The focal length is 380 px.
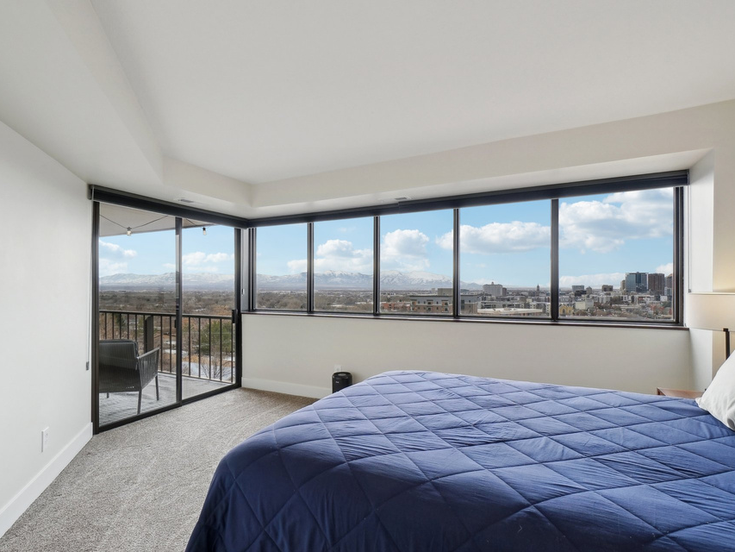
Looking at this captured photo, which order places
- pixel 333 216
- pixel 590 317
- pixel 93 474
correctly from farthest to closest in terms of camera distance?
pixel 333 216 > pixel 590 317 > pixel 93 474

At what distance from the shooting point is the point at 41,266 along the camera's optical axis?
247cm

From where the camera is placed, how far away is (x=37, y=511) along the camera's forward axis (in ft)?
7.03

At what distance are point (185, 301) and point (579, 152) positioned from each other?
13.4 feet

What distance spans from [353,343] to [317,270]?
1115 mm

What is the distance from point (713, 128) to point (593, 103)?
0.84 meters

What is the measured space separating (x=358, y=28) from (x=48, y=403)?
9.94 feet

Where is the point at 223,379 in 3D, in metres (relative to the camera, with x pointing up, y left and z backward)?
(-1.36, 1.89, -4.87)

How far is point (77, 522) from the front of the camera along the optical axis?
6.75 ft

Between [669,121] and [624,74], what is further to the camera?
[669,121]

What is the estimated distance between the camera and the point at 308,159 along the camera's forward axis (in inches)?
145

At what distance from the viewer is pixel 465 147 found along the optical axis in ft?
11.3

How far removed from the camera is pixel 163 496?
7.63 ft

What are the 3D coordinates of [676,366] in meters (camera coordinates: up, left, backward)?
(-0.72, -2.45, -3.09)

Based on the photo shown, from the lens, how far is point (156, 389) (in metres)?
3.92

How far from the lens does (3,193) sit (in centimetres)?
204

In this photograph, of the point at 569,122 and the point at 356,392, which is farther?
the point at 569,122

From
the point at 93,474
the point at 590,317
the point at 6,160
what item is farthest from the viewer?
the point at 590,317

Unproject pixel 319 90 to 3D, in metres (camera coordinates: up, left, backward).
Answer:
(1.17, 0.31, -2.40)

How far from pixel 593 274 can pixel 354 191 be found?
239 centimetres

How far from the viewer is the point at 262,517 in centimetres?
134

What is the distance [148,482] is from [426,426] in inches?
80.7

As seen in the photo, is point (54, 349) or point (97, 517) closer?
point (97, 517)
